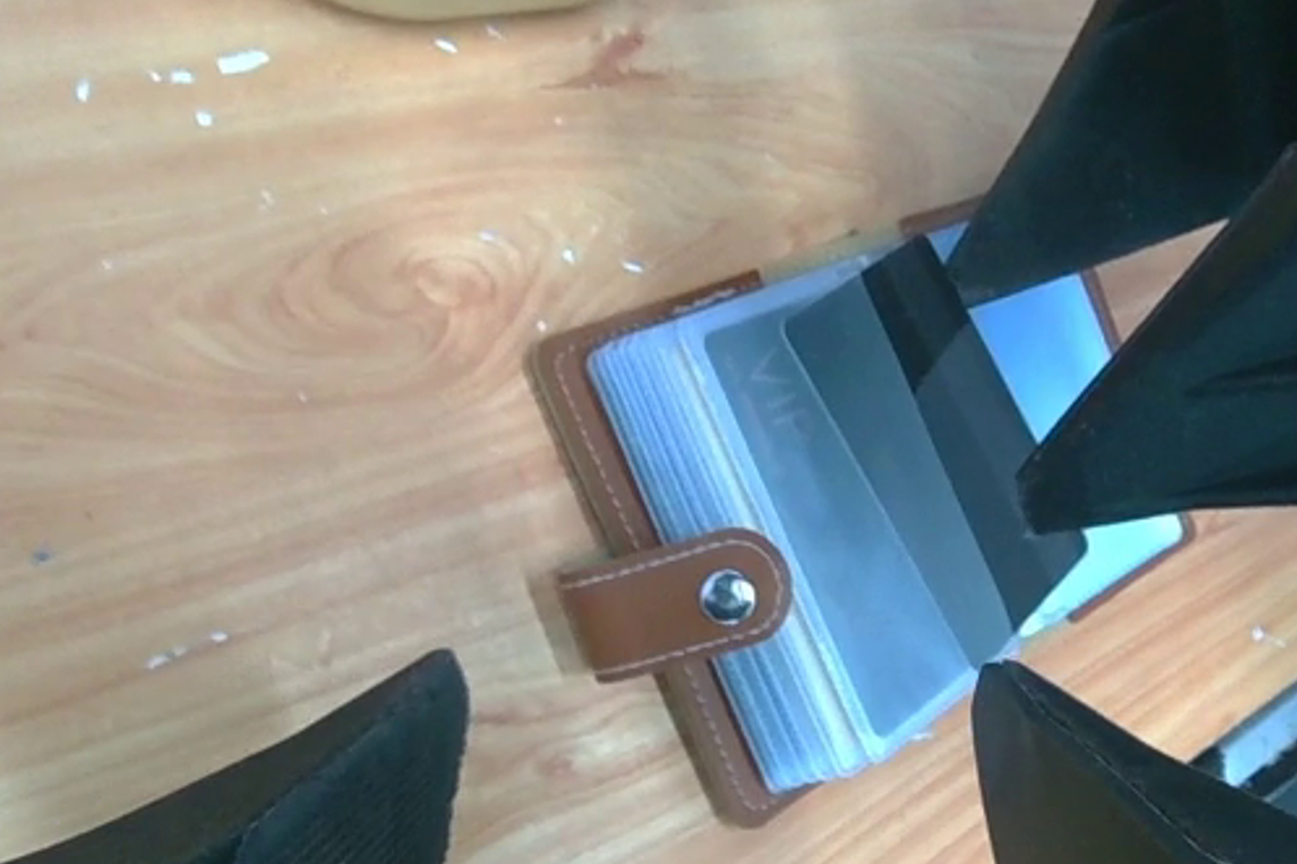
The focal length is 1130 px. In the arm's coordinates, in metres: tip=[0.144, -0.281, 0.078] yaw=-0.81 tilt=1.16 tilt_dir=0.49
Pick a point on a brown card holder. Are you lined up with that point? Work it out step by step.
Brown card holder: pixel (648, 635)
Where the gripper would land if lowered vertically: (527, 707)
Error right in the image ~ 0.016 m
Error up in the image ~ 0.012 m
Image right, in the arm's axes = (cos(yaw), sin(yaw)) = (cos(-0.81), sin(-0.81)) = (0.689, -0.724)
Image up, in the arm's axes = (-sin(yaw), cos(yaw)) = (0.724, 0.689)
Move = error right * image right + error up * image up = 0.016 * (0.689, -0.724) + 0.012 * (0.724, 0.689) = (0.020, -0.003) m
Goal = tip + move = (0.144, -0.281) + (0.020, -0.003) = (0.164, -0.284) m
Distance to move = sqrt(0.020**2 + (-0.003)**2) = 0.02022 m
Lined up (within 0.02 m)? 0.02022 >= 0.02, so no
